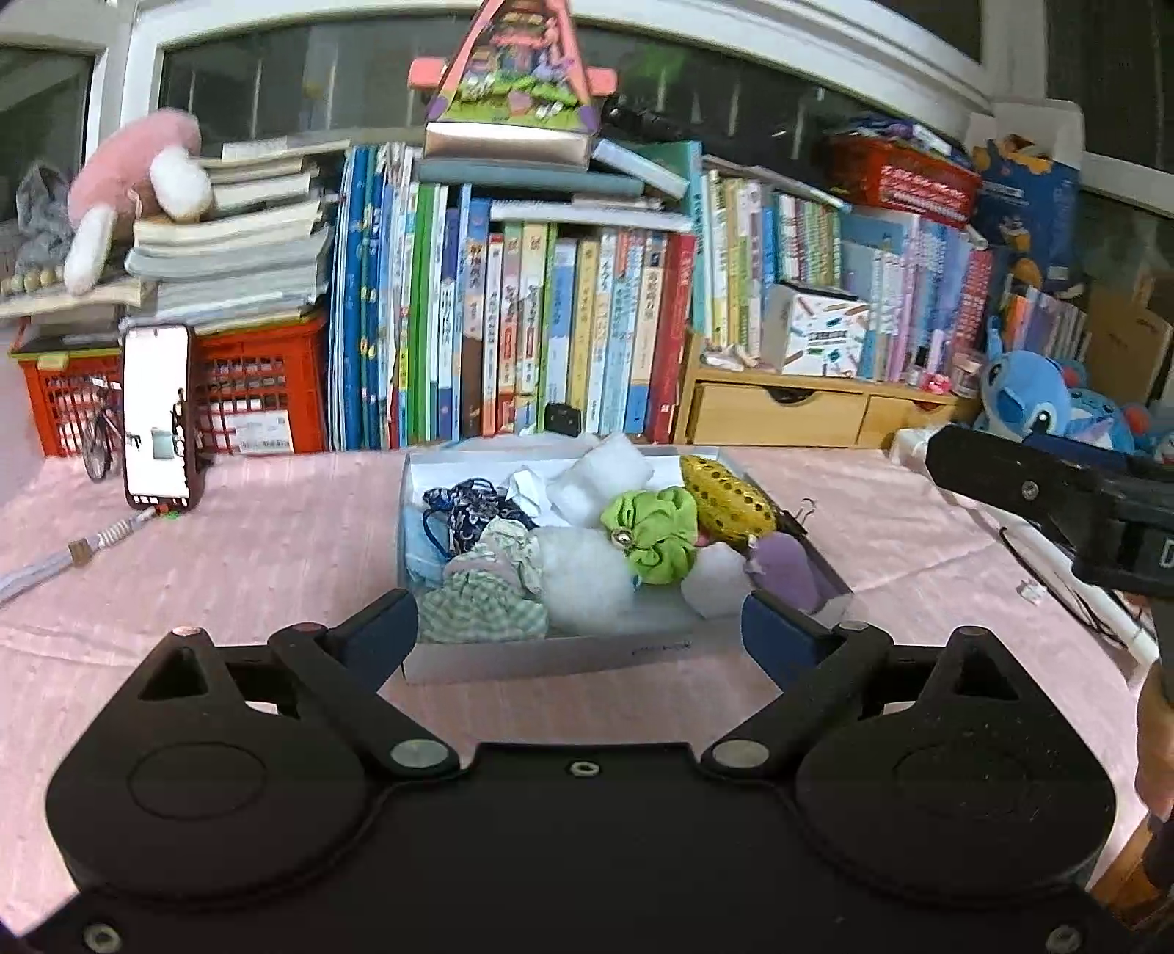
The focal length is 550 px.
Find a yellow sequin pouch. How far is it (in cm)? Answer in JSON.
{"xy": [727, 500], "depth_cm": 35.3}
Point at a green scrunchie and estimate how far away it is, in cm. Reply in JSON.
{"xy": [654, 533], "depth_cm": 34.8}
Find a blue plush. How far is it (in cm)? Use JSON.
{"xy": [1043, 397], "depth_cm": 49.8}
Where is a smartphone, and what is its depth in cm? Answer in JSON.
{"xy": [158, 415], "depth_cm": 36.2}
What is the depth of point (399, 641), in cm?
12.3
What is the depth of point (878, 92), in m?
0.590
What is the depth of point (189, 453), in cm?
37.9
